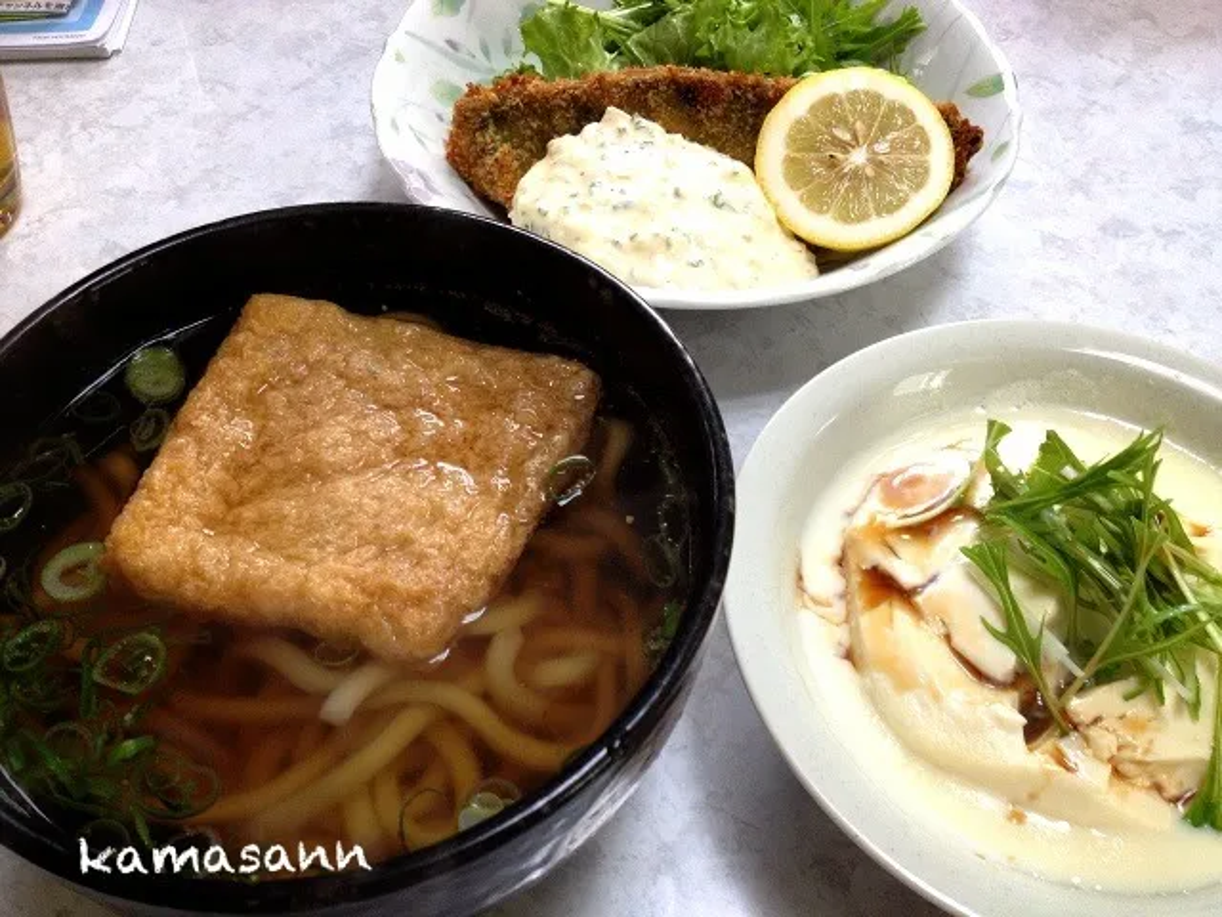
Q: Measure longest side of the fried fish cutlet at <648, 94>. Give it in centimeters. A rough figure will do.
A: about 15 centimetres
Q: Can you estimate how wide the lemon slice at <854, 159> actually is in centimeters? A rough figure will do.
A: about 6 centimetres
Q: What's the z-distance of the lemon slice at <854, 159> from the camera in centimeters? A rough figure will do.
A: about 52 centimetres
